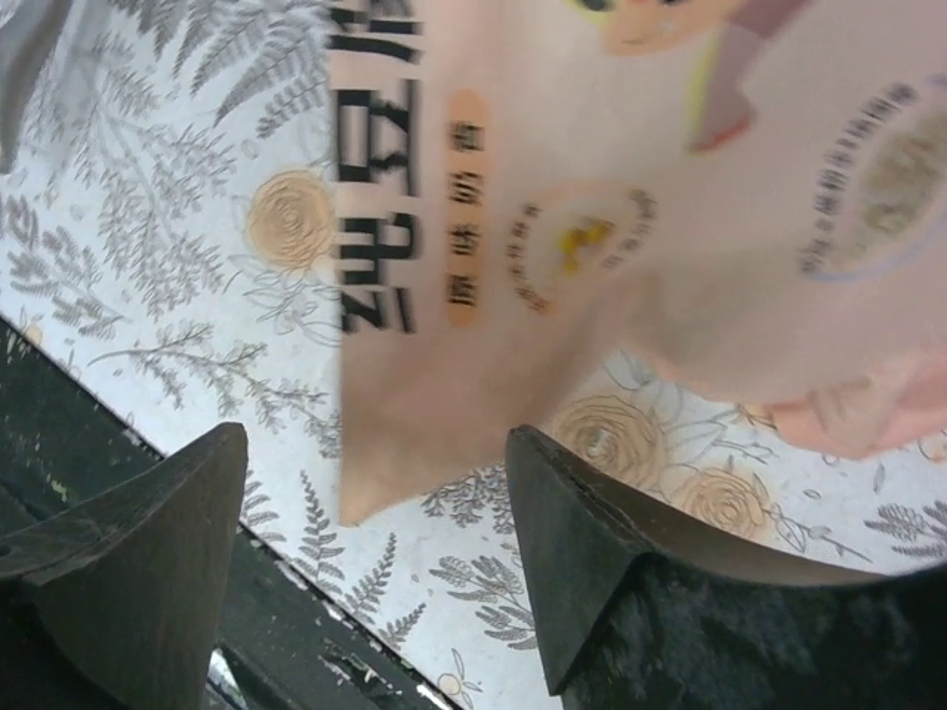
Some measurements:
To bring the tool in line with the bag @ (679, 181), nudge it right.
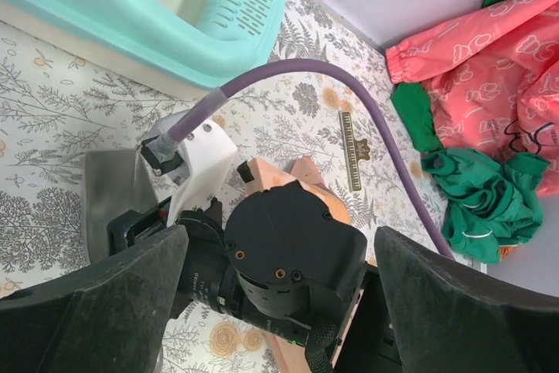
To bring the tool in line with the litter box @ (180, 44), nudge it left.
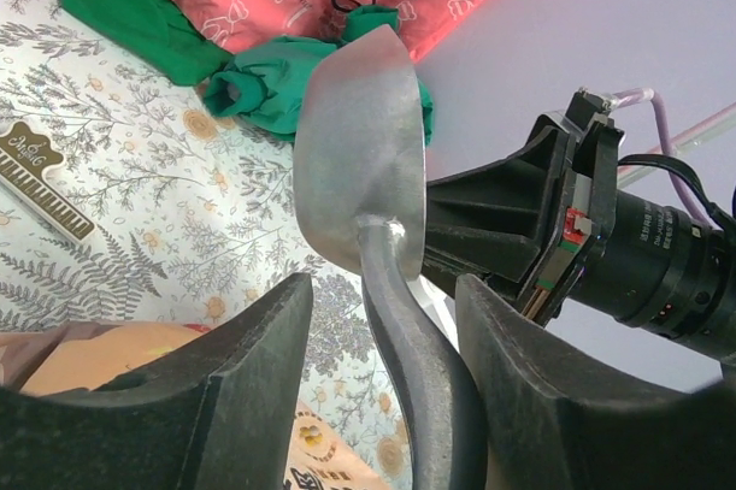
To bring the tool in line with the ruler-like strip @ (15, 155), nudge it left.
